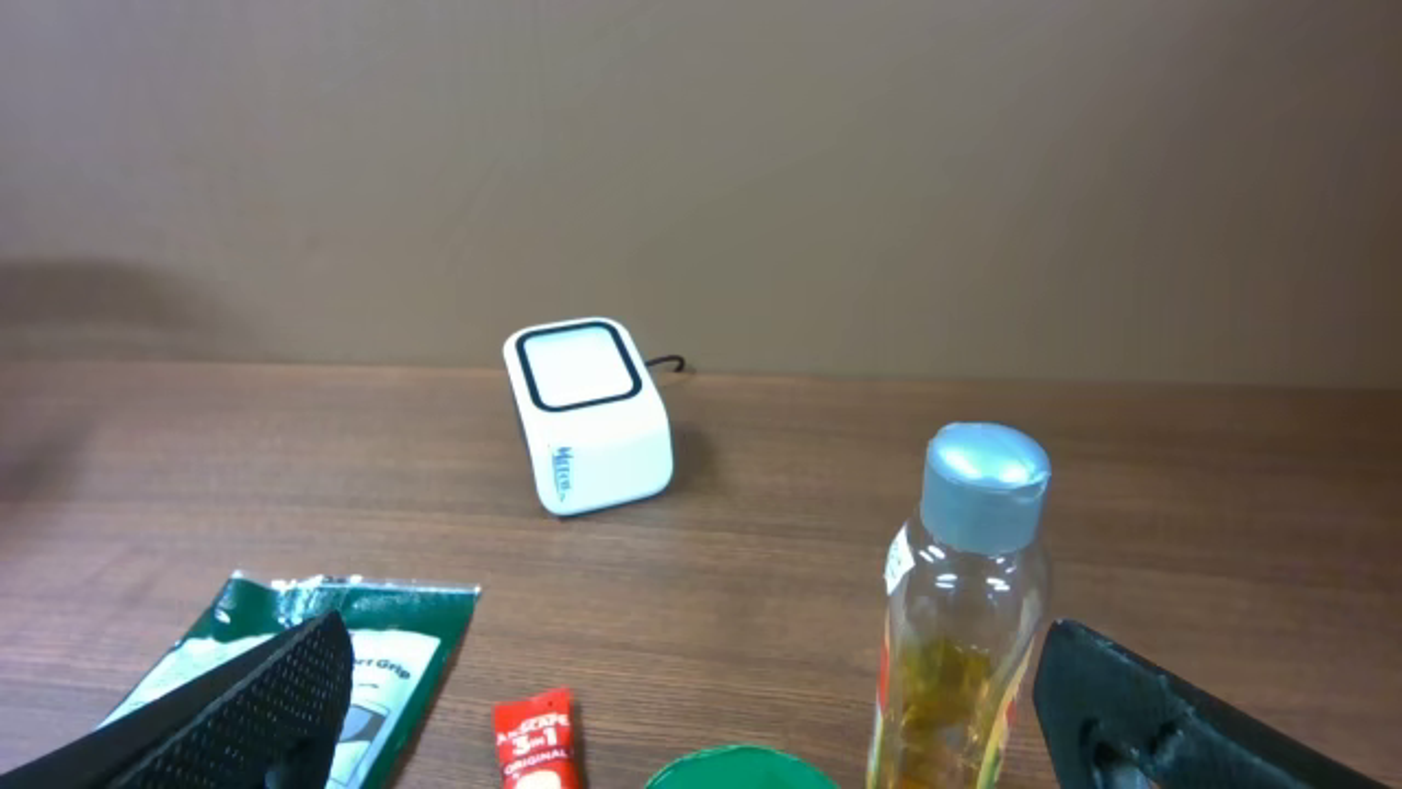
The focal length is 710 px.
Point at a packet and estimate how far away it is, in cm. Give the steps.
Pixel: (533, 724)
Edge pixels: (498, 747), (572, 738)
Size in the image = √((572 - 498)² + (747 - 738)²) = 75 px
Real size ≈ 3.0 cm
Distance = focal length · real size / size in the image = 710 · 3.0 / 75 = 28.4 cm
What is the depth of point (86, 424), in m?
0.593
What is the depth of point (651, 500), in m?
0.461
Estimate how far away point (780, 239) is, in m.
0.583
